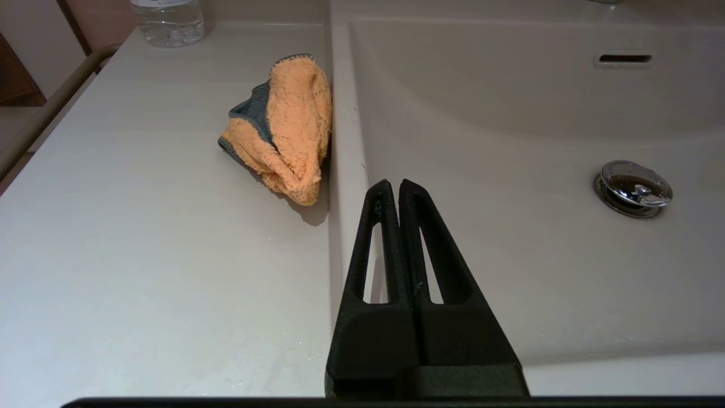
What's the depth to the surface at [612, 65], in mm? Approx. 347 mm
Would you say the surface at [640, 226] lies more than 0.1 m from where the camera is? Yes
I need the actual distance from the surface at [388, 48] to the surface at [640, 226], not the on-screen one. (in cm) Approx. 26.7 cm
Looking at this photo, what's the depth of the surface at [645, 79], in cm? Approx. 35.4 cm
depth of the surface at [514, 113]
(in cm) Approx. 37.5 cm
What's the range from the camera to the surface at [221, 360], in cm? Approx. 18.5 cm
